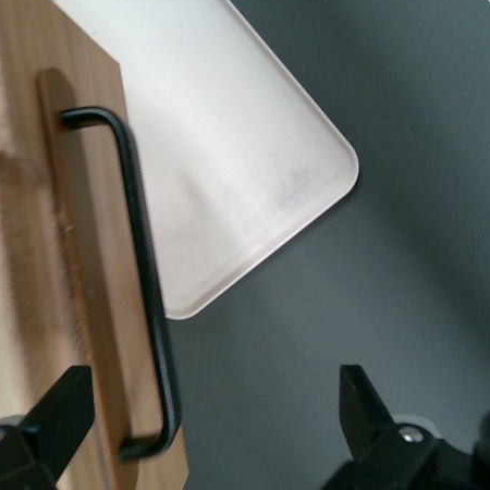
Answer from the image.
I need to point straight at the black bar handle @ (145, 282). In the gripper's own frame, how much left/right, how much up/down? Left: 3.2 centimetres and up: 2.5 centimetres
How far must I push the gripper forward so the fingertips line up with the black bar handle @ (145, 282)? 3.5 centimetres
